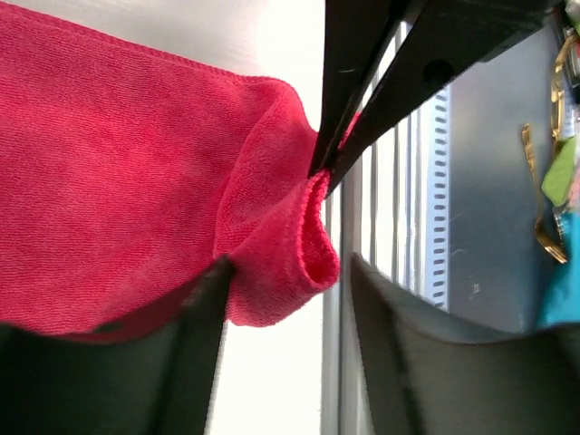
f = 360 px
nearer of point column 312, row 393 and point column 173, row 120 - point column 173, row 120
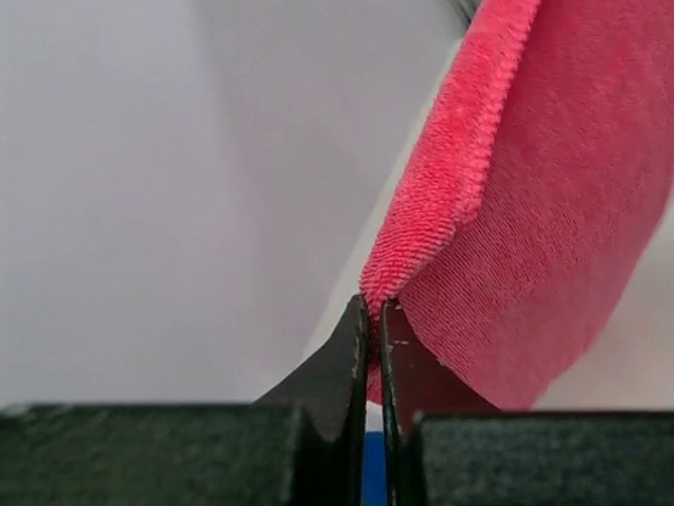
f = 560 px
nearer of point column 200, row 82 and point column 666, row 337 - point column 666, row 337
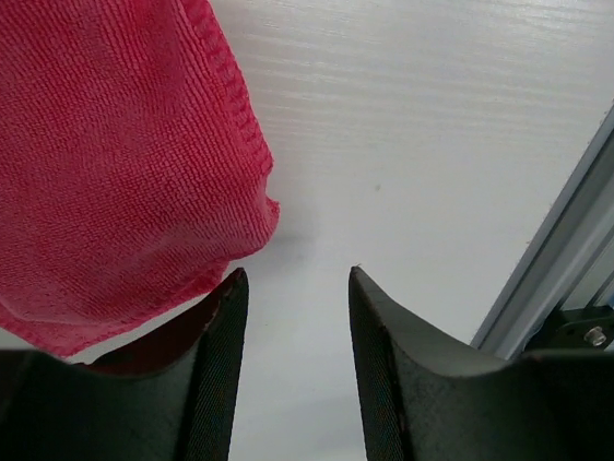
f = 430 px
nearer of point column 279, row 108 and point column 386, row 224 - point column 279, row 108
